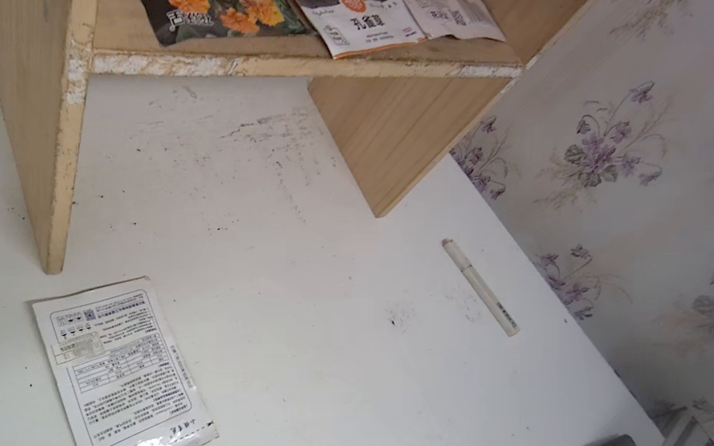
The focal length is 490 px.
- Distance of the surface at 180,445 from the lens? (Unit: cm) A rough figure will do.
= 35
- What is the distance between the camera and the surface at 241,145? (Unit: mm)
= 565
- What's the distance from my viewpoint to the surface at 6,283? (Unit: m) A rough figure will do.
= 0.34
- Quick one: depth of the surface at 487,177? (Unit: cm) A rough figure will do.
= 86
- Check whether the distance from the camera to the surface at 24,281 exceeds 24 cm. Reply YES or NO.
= YES
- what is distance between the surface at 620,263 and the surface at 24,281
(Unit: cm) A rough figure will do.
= 75
